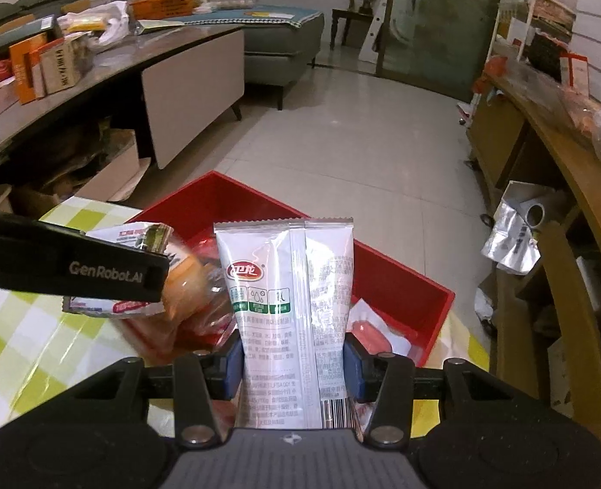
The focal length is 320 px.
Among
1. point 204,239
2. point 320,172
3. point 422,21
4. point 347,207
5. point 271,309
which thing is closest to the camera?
point 271,309

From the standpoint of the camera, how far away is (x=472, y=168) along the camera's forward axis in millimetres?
1135

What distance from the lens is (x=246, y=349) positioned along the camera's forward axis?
0.127m

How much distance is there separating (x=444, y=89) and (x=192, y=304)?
2304 millimetres

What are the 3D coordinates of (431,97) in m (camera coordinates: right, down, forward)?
(0.835, -0.943, 1.784)

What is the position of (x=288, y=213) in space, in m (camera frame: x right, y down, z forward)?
(-0.011, -0.030, 0.311)

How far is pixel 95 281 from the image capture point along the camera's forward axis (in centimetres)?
10.1

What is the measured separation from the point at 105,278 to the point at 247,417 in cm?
7.8

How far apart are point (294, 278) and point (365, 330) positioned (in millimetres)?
149

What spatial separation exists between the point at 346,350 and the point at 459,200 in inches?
38.93

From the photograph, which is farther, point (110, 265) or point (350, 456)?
point (110, 265)

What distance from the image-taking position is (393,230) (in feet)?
2.693

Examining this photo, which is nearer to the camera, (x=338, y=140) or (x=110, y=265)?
(x=110, y=265)

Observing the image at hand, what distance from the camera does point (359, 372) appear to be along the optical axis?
3.87 inches

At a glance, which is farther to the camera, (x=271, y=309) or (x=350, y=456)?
(x=271, y=309)

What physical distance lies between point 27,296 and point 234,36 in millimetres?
984

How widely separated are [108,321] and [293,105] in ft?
4.316

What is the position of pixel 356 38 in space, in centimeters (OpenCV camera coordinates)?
(55.3, -200.3, 264.9)

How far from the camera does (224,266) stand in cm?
14.3

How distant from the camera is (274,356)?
12.7 centimetres

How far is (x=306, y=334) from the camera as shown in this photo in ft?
0.429

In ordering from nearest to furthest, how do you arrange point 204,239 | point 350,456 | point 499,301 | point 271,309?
1. point 350,456
2. point 271,309
3. point 204,239
4. point 499,301

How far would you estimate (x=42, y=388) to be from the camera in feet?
0.683
